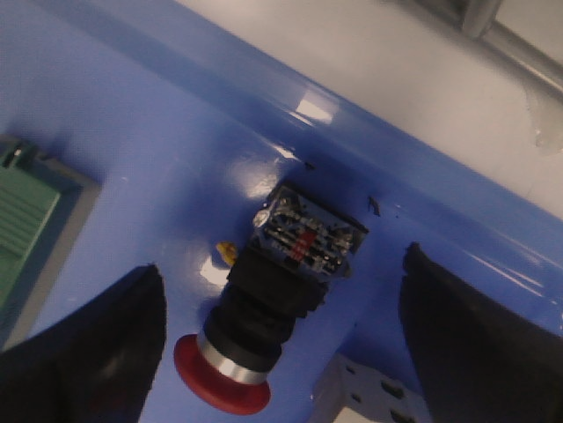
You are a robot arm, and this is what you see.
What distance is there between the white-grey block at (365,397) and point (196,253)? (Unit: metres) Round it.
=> Roughly 0.08 meters in a straight line.
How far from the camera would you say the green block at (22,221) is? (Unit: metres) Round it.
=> 0.15 meters.
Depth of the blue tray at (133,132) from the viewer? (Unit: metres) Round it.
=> About 0.17 meters.
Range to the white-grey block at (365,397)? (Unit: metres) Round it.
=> Looks like 0.15 meters.
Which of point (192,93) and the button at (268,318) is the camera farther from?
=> Point (192,93) is further.
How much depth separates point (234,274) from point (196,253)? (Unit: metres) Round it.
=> My estimate is 0.03 meters.
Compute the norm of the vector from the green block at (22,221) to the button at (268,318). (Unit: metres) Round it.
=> I'd say 0.09 meters.
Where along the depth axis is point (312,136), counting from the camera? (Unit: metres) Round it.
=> The depth is 0.15 meters.
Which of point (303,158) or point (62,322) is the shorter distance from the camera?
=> Point (62,322) is nearer the lens.
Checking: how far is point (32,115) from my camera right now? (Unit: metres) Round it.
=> The depth is 0.17 meters.
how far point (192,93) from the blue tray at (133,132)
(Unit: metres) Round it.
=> Roughly 0.03 meters in a straight line.
